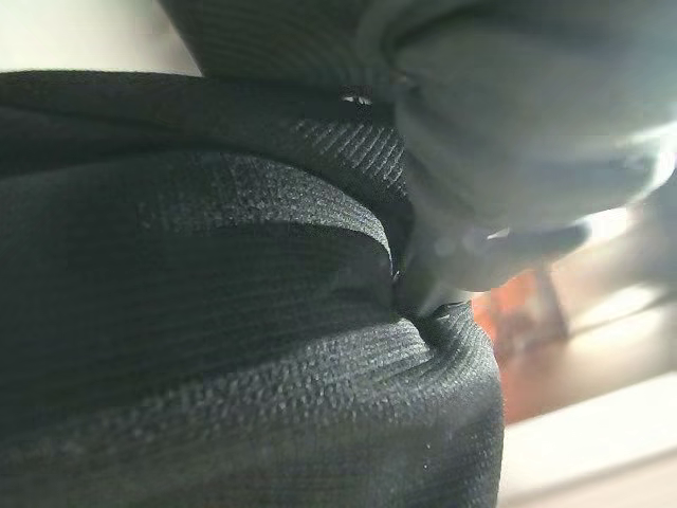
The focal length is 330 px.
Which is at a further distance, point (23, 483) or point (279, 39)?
point (279, 39)

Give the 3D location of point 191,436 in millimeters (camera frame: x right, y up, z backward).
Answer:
(-22, -24, -48)

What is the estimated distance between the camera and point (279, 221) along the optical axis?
64 millimetres

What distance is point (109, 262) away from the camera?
0.182 ft

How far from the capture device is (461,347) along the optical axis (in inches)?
3.13

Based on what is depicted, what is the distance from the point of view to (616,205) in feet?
0.187

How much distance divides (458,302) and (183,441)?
67mm

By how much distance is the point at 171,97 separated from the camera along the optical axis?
2.46 inches

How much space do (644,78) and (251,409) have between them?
69 millimetres

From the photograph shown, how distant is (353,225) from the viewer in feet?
0.234

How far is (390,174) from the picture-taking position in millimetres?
74

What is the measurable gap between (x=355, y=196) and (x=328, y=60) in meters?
0.026

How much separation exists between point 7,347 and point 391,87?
0.075 metres

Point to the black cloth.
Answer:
[234, 319]

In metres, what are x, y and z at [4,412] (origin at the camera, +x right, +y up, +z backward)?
(-0.042, -0.017, -0.040)

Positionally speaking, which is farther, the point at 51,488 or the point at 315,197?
the point at 315,197

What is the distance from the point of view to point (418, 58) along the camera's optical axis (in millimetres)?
52

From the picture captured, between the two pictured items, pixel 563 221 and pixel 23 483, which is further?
pixel 563 221
